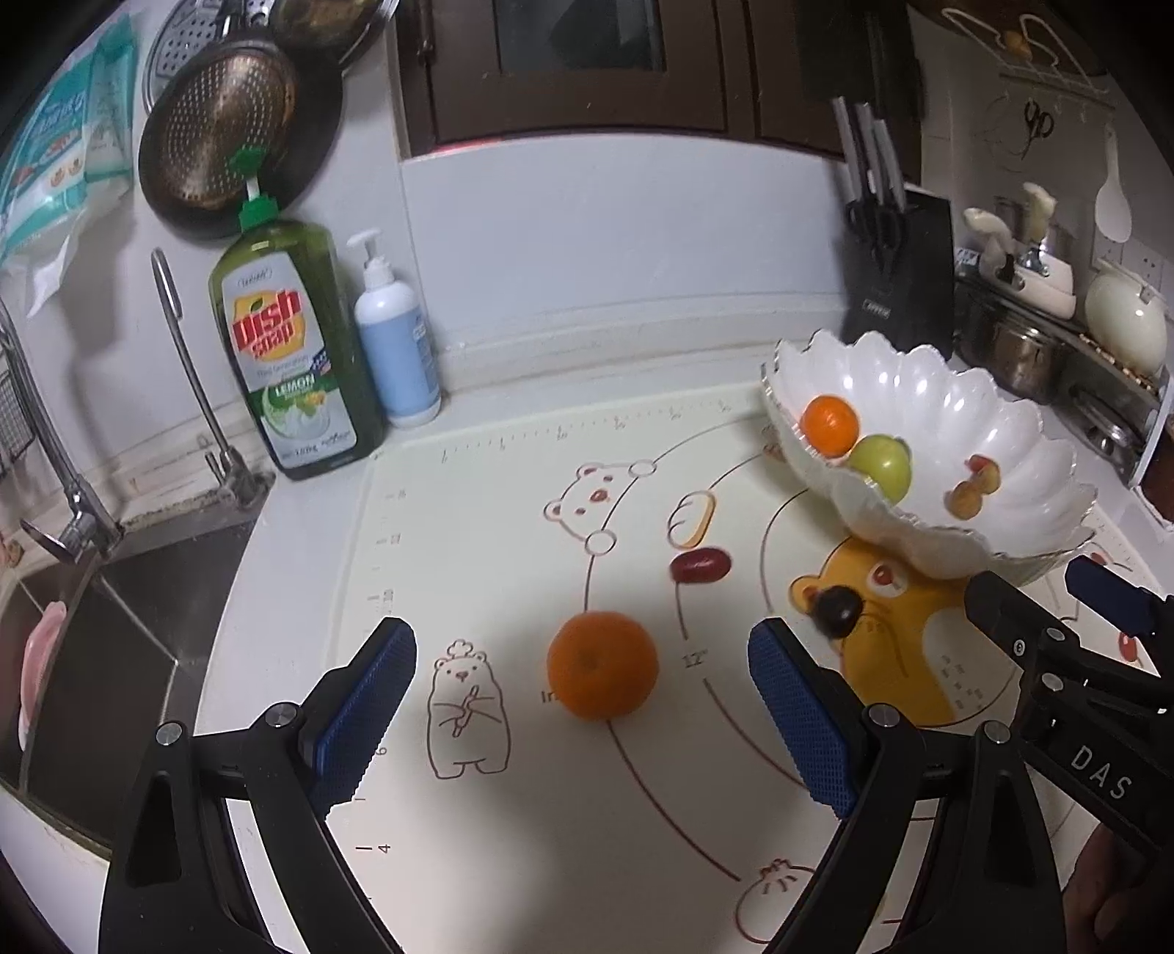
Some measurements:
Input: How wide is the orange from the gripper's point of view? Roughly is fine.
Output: Close to 5 centimetres.
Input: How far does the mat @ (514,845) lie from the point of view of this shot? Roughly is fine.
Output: Approximately 14 centimetres.
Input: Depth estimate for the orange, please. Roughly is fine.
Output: I'd estimate 17 centimetres.
